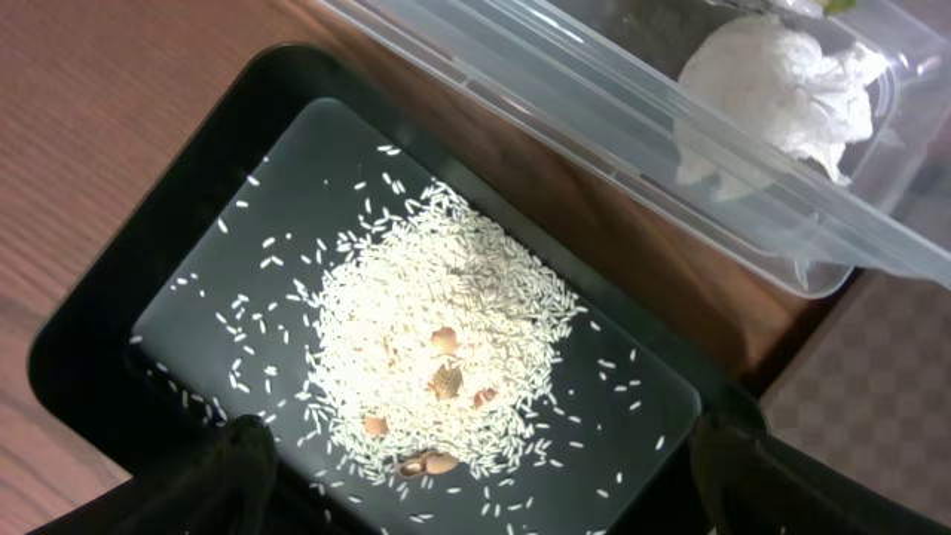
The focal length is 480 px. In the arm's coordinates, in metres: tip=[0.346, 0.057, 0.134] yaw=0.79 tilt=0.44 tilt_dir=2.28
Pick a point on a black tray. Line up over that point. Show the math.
Black tray: pixel (86, 388)
Where the gripper would land: (466, 334)
Gap right in the picture ~ -0.171 m
Gap up in the picture ~ -0.023 m
Picture right, in the arm's axes = (cos(yaw), sin(yaw)) = (cos(0.79), sin(0.79)) = (0.704, 0.710)
Picture up, in the arm's axes = (-sin(yaw), cos(yaw)) = (-0.710, 0.704)
Move = gap right * picture right + gap up * picture up = -0.171 * (0.704, 0.710) + (-0.023) * (-0.710, 0.704) = (-0.104, -0.138) m
New position = tip + move = (0.346, 0.057) + (-0.104, -0.138) = (0.242, -0.081) m
Length of the move = sqrt((-0.104)**2 + (-0.138)**2) = 0.173 m
Lined up before moving (within 0.02 m)? 0.173 >= 0.02, so no
